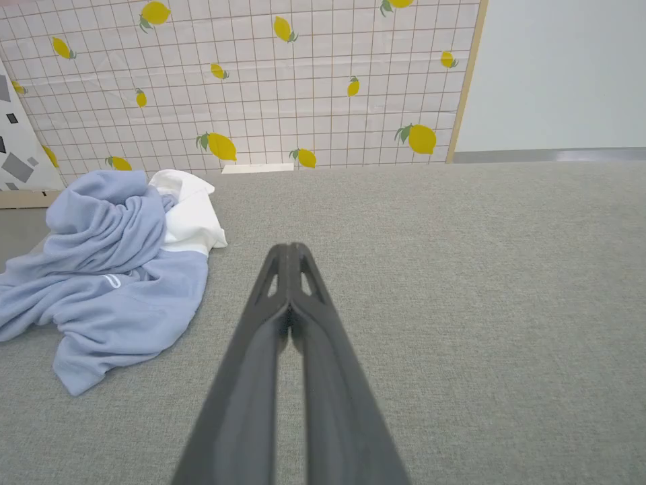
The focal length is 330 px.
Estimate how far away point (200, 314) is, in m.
0.27
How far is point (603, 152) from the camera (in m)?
1.08
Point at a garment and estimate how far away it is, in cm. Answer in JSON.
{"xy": [111, 283], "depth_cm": 27.0}
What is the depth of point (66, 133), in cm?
97.5
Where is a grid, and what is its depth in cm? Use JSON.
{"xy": [281, 108], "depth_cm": 90.4}
